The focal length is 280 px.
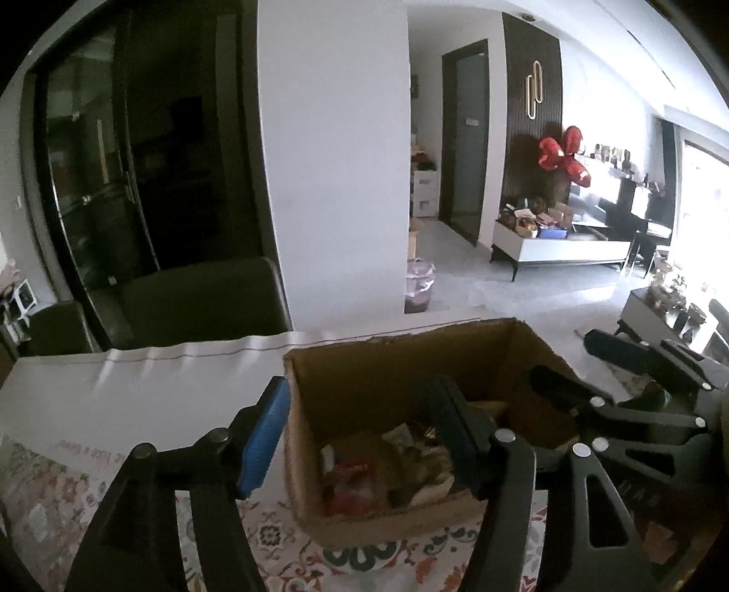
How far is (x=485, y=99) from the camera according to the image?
177.4 cm

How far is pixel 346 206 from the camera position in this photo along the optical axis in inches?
44.13

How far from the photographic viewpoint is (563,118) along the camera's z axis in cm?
153.9

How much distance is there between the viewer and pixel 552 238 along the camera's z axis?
1.807 meters

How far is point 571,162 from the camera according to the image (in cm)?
156.4

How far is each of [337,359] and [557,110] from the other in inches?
108.74

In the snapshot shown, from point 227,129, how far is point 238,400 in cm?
117.3

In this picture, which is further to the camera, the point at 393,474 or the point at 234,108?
the point at 234,108

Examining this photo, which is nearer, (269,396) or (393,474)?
(269,396)

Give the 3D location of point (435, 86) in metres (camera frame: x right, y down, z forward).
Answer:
(0.880, -2.639, 2.443)

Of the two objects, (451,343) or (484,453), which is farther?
(451,343)

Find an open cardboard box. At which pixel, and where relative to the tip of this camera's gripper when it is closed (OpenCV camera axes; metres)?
(392,364), offset (0.029, 0.016, 0.125)

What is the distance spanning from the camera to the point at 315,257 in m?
1.227

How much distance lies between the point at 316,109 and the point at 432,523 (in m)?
1.177

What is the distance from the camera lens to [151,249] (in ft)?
3.654

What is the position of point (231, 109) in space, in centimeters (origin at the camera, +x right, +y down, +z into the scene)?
(-55.5, -85.5, 87.4)

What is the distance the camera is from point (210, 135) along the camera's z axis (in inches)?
37.75

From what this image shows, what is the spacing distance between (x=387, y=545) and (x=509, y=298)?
195.4 centimetres

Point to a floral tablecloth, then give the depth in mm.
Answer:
(274, 538), 208 mm
